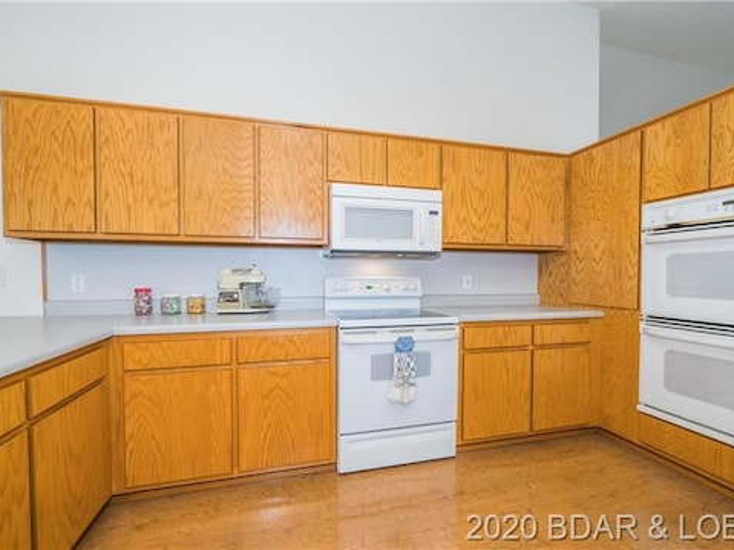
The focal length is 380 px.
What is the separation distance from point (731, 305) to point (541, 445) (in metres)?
1.36

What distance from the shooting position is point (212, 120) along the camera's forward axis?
7.30 feet

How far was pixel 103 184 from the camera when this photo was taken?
6.80 feet

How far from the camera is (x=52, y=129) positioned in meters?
2.00

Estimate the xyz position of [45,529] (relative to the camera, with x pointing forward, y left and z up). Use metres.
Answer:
(1.33, 1.11, -0.88)

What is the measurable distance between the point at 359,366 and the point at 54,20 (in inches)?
107

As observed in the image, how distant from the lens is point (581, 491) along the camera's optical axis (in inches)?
79.6

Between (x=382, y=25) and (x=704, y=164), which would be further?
(x=382, y=25)

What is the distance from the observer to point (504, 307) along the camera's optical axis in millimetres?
3000

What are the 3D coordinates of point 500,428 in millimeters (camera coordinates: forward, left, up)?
(2478, -863, -993)

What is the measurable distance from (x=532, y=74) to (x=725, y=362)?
2.52 meters

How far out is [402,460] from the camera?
2265 mm

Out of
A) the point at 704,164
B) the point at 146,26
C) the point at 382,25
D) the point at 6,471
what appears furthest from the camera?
the point at 382,25

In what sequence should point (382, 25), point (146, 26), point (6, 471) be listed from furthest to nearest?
point (382, 25) > point (146, 26) > point (6, 471)

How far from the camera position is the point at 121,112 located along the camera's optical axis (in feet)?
6.85

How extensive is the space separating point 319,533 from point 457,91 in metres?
3.08

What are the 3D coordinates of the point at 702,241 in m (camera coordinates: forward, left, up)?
(2.00, -1.76, 0.18)

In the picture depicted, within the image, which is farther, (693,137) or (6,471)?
(693,137)

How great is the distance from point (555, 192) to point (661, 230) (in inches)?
32.1

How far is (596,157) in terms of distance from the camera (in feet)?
8.85

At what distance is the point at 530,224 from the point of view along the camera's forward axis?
2859 mm

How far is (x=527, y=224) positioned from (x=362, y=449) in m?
1.96
